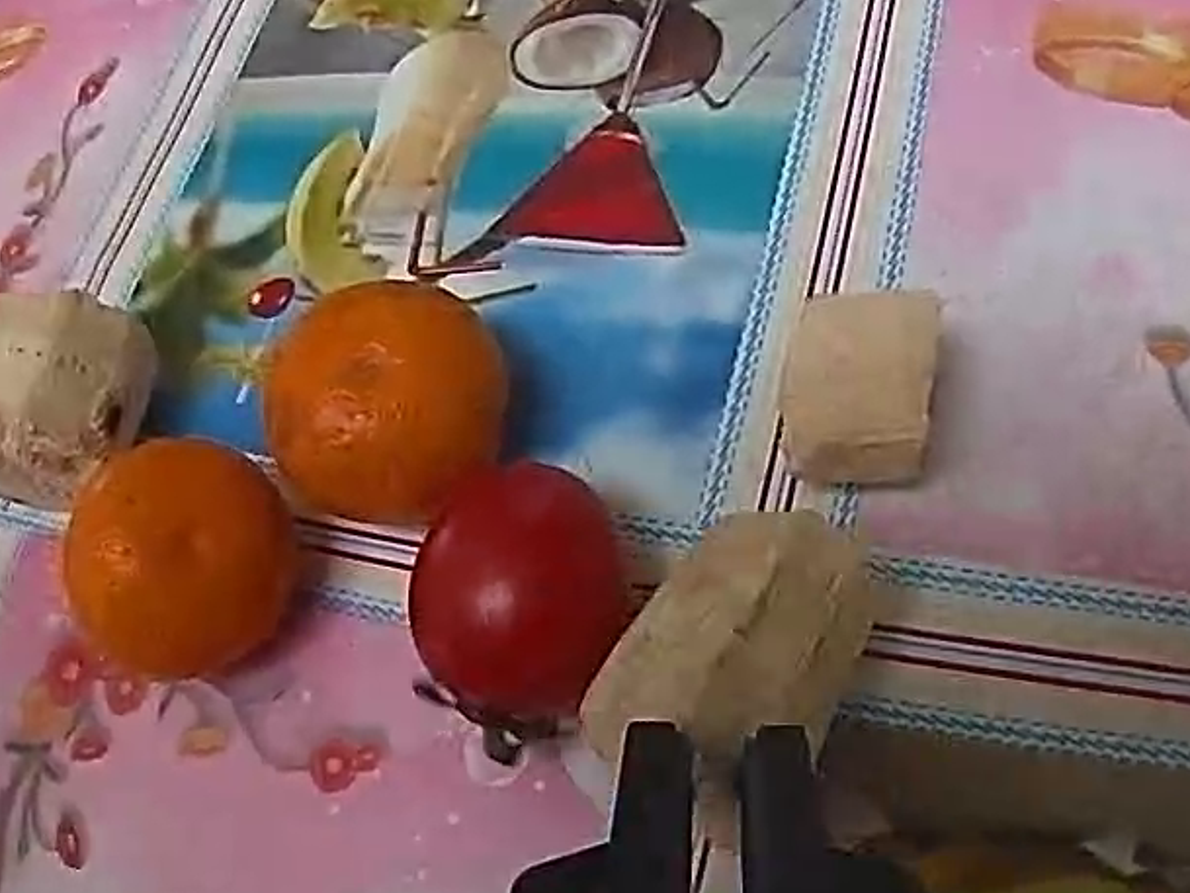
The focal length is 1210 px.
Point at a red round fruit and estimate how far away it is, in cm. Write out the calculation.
Location: (524, 573)
Edges: (455, 699), (583, 482)
Apparent size = √((583 − 455)² + (699 − 482)²) = 252 px
True size ≈ 3.3 cm
Distance = focal length × true size / apparent size = 1210 × 3.3 / 252 = 15.8 cm
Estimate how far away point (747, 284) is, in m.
0.189
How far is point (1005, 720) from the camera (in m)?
0.154
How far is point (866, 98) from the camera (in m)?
0.200
